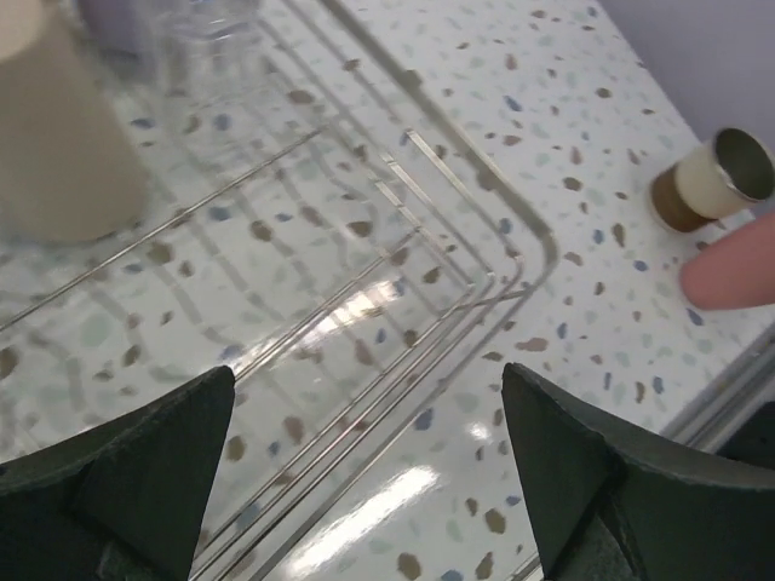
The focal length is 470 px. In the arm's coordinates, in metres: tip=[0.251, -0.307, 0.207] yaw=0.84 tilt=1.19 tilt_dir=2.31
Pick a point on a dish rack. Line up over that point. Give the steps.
Dish rack: pixel (332, 247)
Going straight down, the gripper lands at: (305, 419)
Error right in the picture: about 0.011 m
Error up in the picture: about 0.130 m
Picture right, in the arm's axes = (cos(yaw), sin(yaw)) = (cos(0.84), sin(0.84)) = (0.667, 0.745)
Picture up, in the arm's axes = (-sin(yaw), cos(yaw)) = (-0.745, 0.667)
Move = error right * picture right + error up * picture up = 0.011 * (0.667, 0.745) + 0.130 * (-0.745, 0.667) = (-0.090, 0.095) m
New position = tip + move = (0.251, -0.307) + (-0.090, 0.095) = (0.161, -0.212) m
Length of the move = sqrt((-0.090)^2 + 0.095^2) = 0.131 m
Lined up to begin with (within 0.02 m)? 0.131 >= 0.02, so no
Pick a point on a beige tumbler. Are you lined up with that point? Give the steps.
Beige tumbler: pixel (70, 170)
Going straight down, the gripper lands at: (305, 419)
Error right in the picture: about -0.138 m
Error up in the picture: about 0.114 m
Picture right, in the arm's axes = (cos(yaw), sin(yaw)) = (cos(0.84), sin(0.84)) = (0.667, 0.745)
Picture up, in the arm's axes = (-sin(yaw), cos(yaw)) = (-0.745, 0.667)
Move = error right * picture right + error up * picture up = -0.138 * (0.667, 0.745) + 0.114 * (-0.745, 0.667) = (-0.177, -0.027) m
New position = tip + move = (0.251, -0.307) + (-0.177, -0.027) = (0.074, -0.334) m
Length of the move = sqrt((-0.177)^2 + (-0.027)^2) = 0.179 m
Lined up (within 0.02 m)? 0.179 >= 0.02, so no
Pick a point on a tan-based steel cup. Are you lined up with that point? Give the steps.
Tan-based steel cup: pixel (715, 164)
Going straight down, the gripper lands at: (305, 419)
Error right in the picture: about 0.325 m
Error up in the picture: about 0.215 m
Picture right, in the arm's axes = (cos(yaw), sin(yaw)) = (cos(0.84), sin(0.84)) = (0.667, 0.745)
Picture up, in the arm's axes = (-sin(yaw), cos(yaw)) = (-0.745, 0.667)
Move = error right * picture right + error up * picture up = 0.325 * (0.667, 0.745) + 0.215 * (-0.745, 0.667) = (0.057, 0.386) m
New position = tip + move = (0.251, -0.307) + (0.057, 0.386) = (0.308, 0.079) m
Length of the move = sqrt(0.057^2 + 0.386^2) = 0.390 m
Lined up (within 0.02 m)? 0.390 >= 0.02, so no
